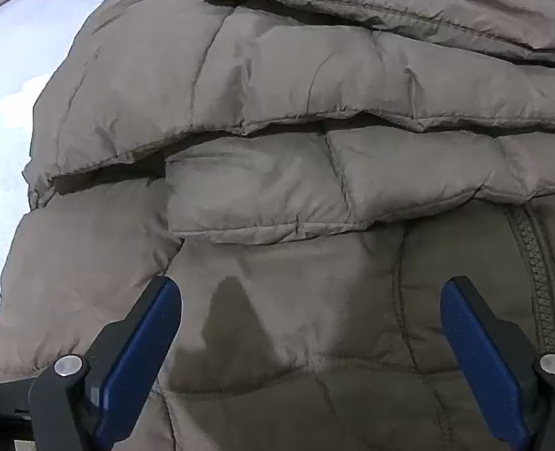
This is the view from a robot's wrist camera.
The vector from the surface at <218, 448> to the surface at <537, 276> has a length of 13.7 cm.
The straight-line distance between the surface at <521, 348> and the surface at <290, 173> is 10.0 cm.
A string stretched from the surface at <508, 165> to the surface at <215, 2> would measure 16.2 cm.
